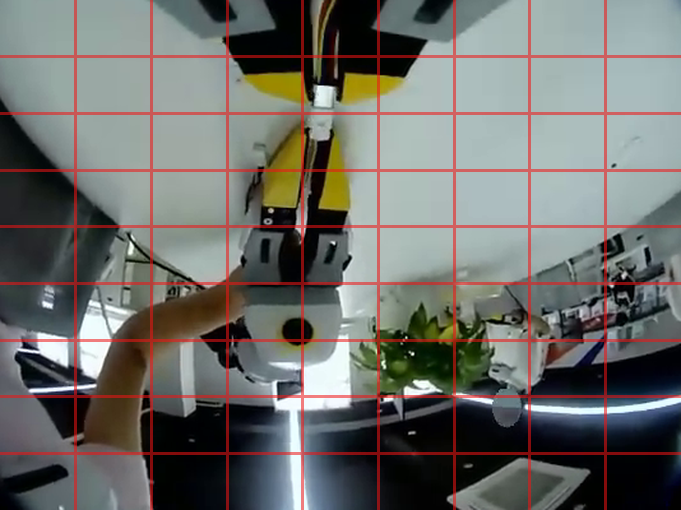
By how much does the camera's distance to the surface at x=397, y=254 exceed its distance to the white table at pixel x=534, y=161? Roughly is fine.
about 0.24m

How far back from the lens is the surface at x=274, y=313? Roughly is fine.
about 0.20m

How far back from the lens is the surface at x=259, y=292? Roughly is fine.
about 0.21m

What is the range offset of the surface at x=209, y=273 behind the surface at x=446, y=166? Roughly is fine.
about 0.29m

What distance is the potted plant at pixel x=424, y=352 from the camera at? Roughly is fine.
about 0.60m

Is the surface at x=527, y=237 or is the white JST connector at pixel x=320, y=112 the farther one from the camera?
the surface at x=527, y=237

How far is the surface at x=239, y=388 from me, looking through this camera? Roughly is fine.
about 4.83m

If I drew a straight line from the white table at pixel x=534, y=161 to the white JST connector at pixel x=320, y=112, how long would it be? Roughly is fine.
about 0.20m

